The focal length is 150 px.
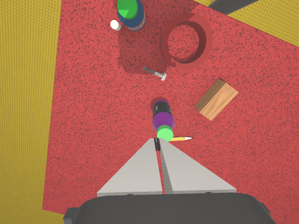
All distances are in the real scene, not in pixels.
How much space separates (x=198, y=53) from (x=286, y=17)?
959 mm

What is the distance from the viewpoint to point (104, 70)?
35.8 cm

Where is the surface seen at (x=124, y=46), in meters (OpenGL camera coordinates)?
(-0.058, 0.150, -0.336)

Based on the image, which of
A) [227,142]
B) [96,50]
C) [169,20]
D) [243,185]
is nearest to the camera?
[169,20]

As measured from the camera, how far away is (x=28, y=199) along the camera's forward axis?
4.967 ft

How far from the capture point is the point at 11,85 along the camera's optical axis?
40.84 inches

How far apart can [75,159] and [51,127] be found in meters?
0.13

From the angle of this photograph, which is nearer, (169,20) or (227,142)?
(169,20)

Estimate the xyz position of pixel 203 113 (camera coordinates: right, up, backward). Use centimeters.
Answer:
(13.0, -0.3, -35.0)

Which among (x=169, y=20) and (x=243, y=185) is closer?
(x=169, y=20)

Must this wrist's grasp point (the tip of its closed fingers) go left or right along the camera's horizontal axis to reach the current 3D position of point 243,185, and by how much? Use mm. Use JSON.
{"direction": "right", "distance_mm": 313}

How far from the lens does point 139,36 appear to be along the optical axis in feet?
1.07

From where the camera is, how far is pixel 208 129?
41.6 cm

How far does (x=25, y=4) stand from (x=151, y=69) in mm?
1014

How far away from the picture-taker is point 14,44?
3.056 ft

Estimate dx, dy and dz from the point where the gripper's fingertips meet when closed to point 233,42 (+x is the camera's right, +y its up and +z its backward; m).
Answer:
(0.181, 0.183, -0.186)

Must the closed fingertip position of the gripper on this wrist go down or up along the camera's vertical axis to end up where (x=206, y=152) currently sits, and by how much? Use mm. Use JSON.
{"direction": "down", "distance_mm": 96}

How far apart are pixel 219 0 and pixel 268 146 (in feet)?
2.17

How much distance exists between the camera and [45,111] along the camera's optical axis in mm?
1115

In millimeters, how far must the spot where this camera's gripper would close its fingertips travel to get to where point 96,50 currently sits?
292

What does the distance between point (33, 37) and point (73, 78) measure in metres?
0.85

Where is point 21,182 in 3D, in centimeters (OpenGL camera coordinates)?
(-124.5, -68.8, -142.3)

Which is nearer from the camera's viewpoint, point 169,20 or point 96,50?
point 169,20

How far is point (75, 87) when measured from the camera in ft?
1.23

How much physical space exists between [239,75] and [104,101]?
1.134ft

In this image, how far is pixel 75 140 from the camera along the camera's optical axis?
1.448ft

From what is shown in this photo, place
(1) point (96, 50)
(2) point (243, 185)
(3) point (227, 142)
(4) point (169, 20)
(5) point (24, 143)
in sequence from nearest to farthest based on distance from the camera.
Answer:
(4) point (169, 20)
(1) point (96, 50)
(3) point (227, 142)
(2) point (243, 185)
(5) point (24, 143)
